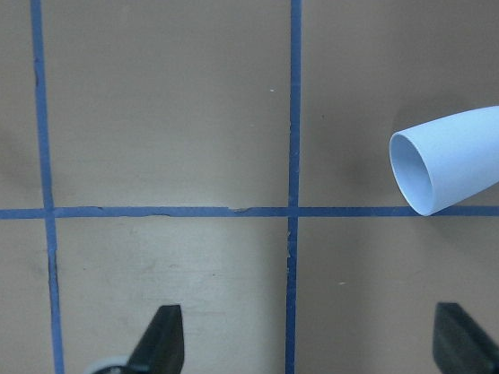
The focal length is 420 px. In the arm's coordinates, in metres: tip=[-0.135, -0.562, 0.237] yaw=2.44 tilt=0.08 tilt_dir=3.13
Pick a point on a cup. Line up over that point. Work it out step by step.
Cup: at (448, 158)
Going straight down, the gripper lands at: (279, 212)
Offset right in the image ≈ 0.131 m
Offset up in the image ≈ 0.053 m
Image right, in the arm's axes = (cos(yaw), sin(yaw)) = (cos(2.44), sin(2.44)) = (-0.764, 0.645)
Image up, in the arm's axes = (-sin(yaw), cos(yaw)) = (-0.645, -0.764)
Move = offset right × image right + offset up × image up = 0.131 × (-0.764, 0.645) + 0.053 × (-0.645, -0.764) = (-0.134, 0.044) m
Goal = tip + move = (-0.135, -0.562) + (-0.134, 0.044) = (-0.269, -0.518) m
Length of the move = √((-0.134)² + 0.044²) = 0.141 m
Lined up before the move (within 0.02 m)? 0.141 ≥ 0.02, so no
